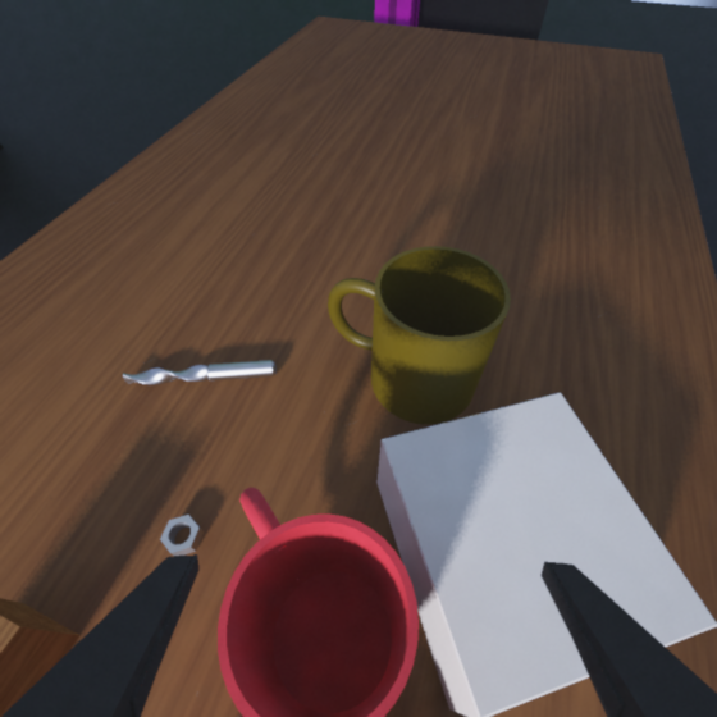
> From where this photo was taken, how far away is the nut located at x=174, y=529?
roughly 10.0 inches
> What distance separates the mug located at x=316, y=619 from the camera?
roughly 8.9 inches
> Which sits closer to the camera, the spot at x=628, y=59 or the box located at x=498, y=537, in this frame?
the box located at x=498, y=537
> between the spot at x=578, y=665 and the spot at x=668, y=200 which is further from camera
the spot at x=668, y=200
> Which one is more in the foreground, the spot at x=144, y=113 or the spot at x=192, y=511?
the spot at x=192, y=511
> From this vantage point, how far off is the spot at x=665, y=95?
roughly 25.0 inches
